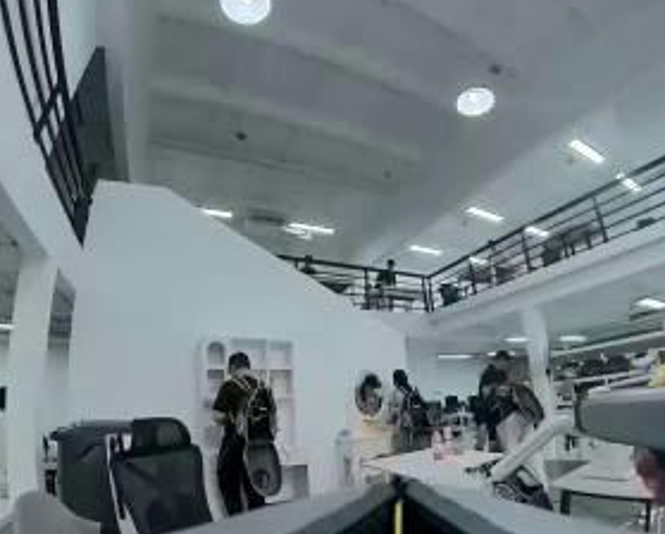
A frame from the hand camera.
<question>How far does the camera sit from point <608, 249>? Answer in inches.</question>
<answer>148.2 inches</answer>
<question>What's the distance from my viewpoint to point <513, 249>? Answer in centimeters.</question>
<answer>572.9 centimeters</answer>
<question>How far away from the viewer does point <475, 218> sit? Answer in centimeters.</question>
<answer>856.0 centimeters</answer>
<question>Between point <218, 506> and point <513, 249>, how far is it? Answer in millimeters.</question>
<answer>5686 millimeters</answer>
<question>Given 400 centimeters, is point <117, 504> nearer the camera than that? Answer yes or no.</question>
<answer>Yes</answer>
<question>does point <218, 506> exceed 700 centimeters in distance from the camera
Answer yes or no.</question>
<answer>No</answer>
